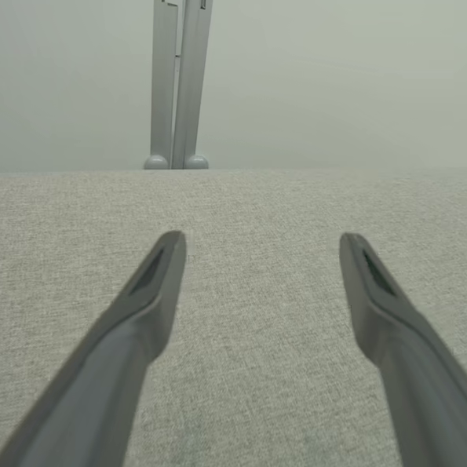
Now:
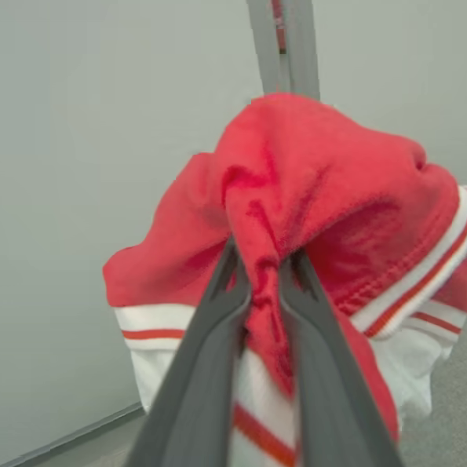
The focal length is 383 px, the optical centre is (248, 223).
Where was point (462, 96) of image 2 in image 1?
[364, 35]
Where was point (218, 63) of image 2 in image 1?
out of view
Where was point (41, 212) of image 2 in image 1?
out of view
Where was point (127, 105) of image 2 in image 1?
out of view
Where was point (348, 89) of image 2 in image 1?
out of view
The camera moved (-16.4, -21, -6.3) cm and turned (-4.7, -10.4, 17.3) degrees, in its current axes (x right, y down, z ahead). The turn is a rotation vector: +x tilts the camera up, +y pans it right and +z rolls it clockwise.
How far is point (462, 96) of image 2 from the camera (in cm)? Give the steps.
Same point in image 1: (364, 35)
Lens distortion: small
With the camera's turn undone = (364, 35) rotated by (4.7, 10.4, -17.3) degrees = (377, -60)
Parallax in y = -60 - 96 = -156 px
Pixels from centre = -60 - 223 = -283 px
Depth = (focal length × move down - pixels from centre × move ahead) / parallax = (383 × (-21) - (-283) × (-6.3)) / (-156) = (-8043 - 1782.9) / (-156) = -9825.9 / (-156) = 63.0 cm
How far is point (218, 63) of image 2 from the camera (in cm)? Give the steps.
Same point in image 1: out of view, so can't triangulate
Estimated depth ≈ 46.4 cm
